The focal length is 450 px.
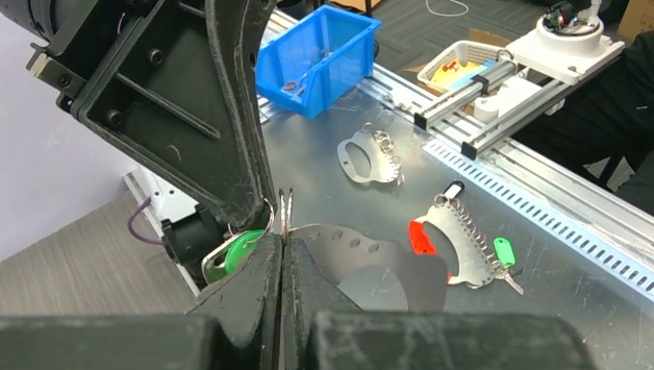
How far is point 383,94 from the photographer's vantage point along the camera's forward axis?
37.27 inches

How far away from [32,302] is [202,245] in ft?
1.116

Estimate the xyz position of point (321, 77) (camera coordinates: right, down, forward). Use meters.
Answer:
(-0.013, -0.206, 0.868)

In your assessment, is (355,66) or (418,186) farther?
(355,66)

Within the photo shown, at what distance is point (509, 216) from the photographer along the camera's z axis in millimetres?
705

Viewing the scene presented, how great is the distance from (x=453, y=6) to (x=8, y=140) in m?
2.688

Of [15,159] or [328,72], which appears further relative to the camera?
[328,72]

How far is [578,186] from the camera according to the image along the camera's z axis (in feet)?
2.404

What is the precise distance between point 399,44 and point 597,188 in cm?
202.6

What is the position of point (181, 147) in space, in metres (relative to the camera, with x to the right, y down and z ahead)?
(-0.056, -0.014, 0.169)

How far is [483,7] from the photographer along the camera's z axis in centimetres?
276.6

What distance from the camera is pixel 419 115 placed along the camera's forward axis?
0.852 m

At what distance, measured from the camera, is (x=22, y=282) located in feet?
2.319

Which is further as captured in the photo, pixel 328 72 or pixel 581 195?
pixel 328 72

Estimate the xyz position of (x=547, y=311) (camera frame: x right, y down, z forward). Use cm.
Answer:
(28.0, 16.1, 59.7)

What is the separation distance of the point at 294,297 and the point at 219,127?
96 millimetres

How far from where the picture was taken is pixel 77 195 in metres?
0.798

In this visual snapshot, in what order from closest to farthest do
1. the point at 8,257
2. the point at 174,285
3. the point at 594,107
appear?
1. the point at 174,285
2. the point at 8,257
3. the point at 594,107

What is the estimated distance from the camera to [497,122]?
822 millimetres

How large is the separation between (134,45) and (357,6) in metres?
2.555

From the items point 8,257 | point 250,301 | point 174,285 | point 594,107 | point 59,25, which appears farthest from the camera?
point 594,107

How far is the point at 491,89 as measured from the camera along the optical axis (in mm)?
907

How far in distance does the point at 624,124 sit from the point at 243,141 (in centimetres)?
93.9
